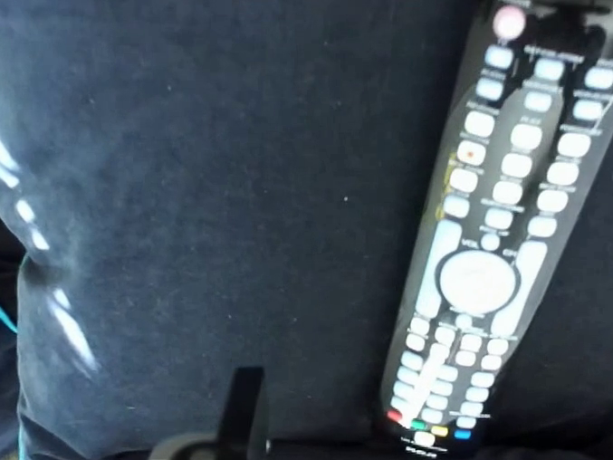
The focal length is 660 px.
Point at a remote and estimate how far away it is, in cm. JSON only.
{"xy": [561, 33], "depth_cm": 17.9}
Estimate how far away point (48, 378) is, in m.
0.308
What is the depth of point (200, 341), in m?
0.268
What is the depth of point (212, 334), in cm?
26.5
